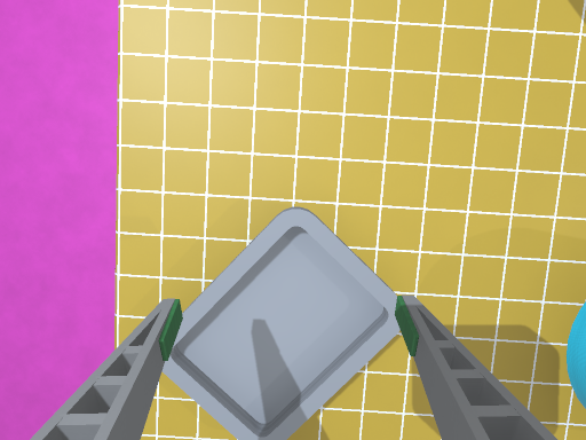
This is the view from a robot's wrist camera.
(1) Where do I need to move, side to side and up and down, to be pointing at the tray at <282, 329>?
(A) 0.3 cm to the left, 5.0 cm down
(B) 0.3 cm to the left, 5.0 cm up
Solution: (A)
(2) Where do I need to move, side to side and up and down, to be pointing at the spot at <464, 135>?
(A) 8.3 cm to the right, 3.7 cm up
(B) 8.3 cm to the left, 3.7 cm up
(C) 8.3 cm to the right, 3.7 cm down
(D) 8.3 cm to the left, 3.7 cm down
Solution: (A)
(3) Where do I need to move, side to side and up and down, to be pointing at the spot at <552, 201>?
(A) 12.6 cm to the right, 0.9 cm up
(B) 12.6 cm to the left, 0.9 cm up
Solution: (A)
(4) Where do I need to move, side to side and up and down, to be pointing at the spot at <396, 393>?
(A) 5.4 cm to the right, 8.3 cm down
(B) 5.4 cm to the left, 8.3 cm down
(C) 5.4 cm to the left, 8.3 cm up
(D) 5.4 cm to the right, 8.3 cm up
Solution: (A)
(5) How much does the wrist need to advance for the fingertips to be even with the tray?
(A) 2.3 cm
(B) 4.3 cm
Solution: (B)
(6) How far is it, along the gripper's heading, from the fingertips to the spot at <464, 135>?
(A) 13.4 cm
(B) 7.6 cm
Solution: (B)
